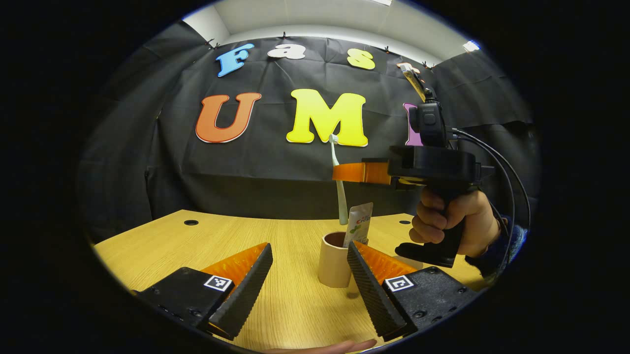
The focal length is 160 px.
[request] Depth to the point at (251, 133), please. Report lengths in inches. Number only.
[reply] 22.4
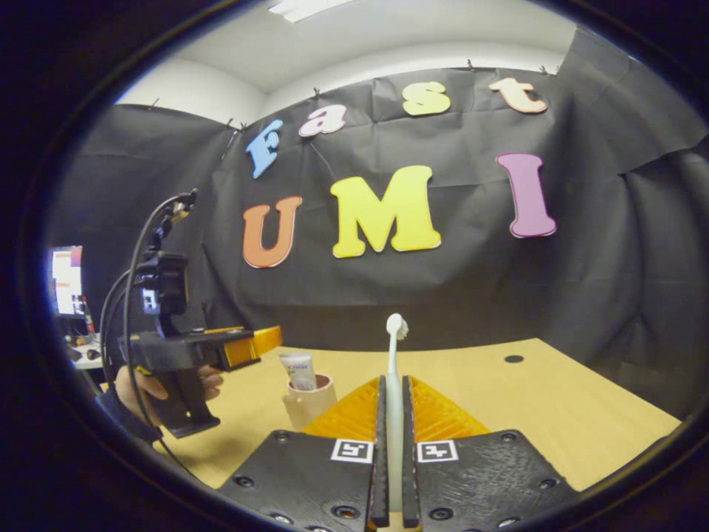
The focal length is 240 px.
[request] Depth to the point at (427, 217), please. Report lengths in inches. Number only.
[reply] 27.7
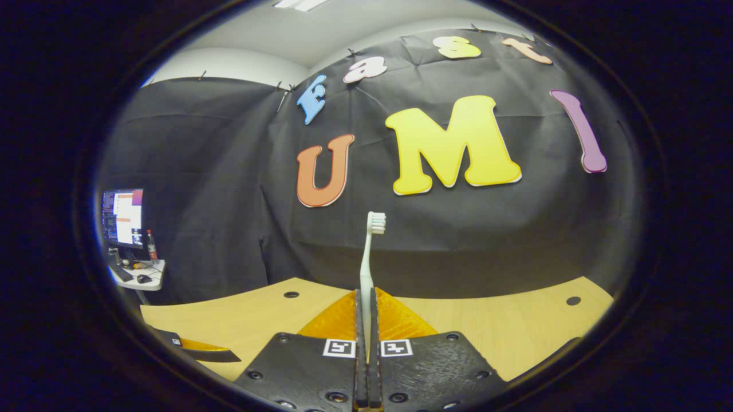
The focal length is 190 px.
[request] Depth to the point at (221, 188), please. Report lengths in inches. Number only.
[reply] 30.7
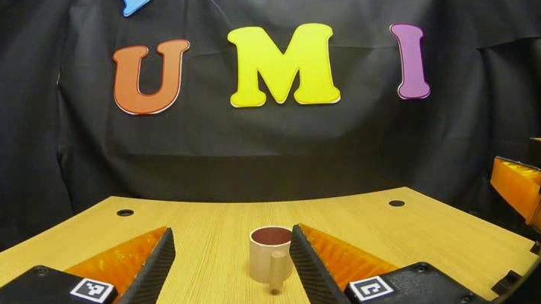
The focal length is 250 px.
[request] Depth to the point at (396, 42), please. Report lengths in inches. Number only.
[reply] 26.8
